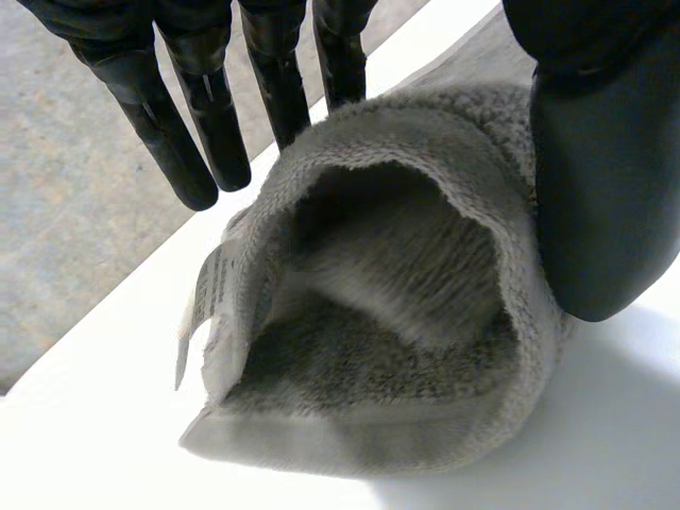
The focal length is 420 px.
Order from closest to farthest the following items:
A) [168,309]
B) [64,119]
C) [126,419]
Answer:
[126,419] → [168,309] → [64,119]

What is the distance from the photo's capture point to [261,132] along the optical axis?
0.654 metres

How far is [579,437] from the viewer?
0.594 feet

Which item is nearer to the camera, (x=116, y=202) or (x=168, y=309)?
(x=168, y=309)

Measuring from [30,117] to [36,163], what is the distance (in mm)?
57

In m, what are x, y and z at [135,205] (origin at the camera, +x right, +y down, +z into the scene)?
(-0.299, -0.077, 0.604)

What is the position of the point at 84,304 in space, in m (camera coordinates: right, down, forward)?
(-0.376, 0.067, 0.606)

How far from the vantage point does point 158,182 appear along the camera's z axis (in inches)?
24.00

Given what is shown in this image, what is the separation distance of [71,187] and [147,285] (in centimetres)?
17.2

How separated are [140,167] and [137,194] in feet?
0.131

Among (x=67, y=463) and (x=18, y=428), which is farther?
(x=18, y=428)

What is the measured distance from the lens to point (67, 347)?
566 millimetres

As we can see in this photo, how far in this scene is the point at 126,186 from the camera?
1.947 ft

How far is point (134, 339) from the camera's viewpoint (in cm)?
47.3

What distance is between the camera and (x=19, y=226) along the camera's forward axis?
552 millimetres

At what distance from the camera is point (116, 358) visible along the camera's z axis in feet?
1.530

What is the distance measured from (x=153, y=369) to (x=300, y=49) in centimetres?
51.4

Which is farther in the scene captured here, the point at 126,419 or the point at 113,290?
the point at 113,290

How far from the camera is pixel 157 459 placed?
0.320 metres

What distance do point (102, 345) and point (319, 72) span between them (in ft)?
1.666

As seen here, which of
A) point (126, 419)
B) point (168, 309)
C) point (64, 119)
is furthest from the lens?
point (64, 119)

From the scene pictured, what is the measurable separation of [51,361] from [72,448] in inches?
8.81

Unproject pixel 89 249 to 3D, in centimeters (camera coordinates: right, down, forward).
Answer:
(-35.9, -1.3, 59.2)
